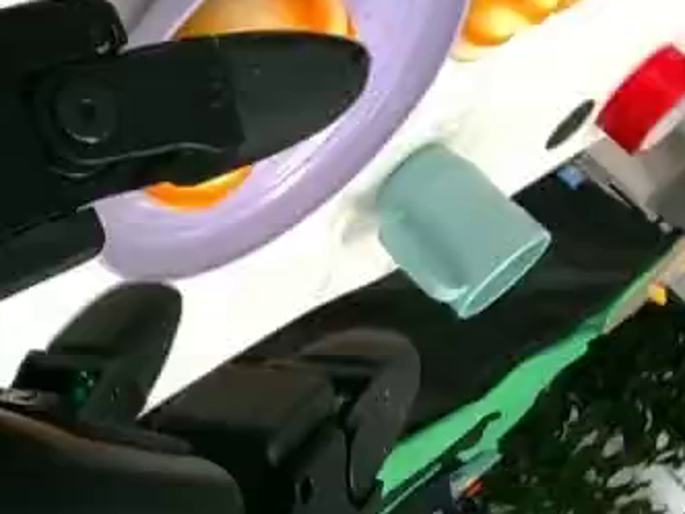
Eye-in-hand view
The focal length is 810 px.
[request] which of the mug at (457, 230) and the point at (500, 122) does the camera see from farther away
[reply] Between the point at (500, 122) and the mug at (457, 230), the one that lies farther from the camera is the point at (500, 122).
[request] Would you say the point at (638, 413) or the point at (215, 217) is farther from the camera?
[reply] Of the point at (638, 413) and the point at (215, 217), the one farther from the camera is the point at (638, 413).
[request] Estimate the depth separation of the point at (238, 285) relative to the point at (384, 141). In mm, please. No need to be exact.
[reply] In this image, the point at (238, 285) is behind the point at (384, 141) by roughly 80mm.
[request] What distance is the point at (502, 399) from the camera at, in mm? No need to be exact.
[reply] From the viewpoint of this photo, the point at (502, 399) is 1129mm away.
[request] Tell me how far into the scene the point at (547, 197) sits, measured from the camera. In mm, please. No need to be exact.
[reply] The estimated depth of the point at (547, 197) from the camera is 1132mm.
